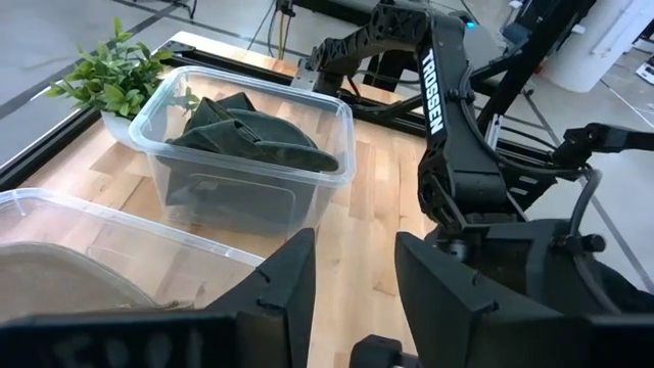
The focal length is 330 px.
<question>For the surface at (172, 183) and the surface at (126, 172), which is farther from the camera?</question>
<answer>the surface at (126, 172)</answer>
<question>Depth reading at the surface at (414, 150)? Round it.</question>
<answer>81 centimeters</answer>
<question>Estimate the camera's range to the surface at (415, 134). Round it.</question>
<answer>84 centimeters</answer>
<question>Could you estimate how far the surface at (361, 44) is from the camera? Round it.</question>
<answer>52 centimeters</answer>
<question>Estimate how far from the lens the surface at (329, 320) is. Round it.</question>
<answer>44 centimeters</answer>
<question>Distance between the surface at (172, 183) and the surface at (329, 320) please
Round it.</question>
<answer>27 centimeters</answer>
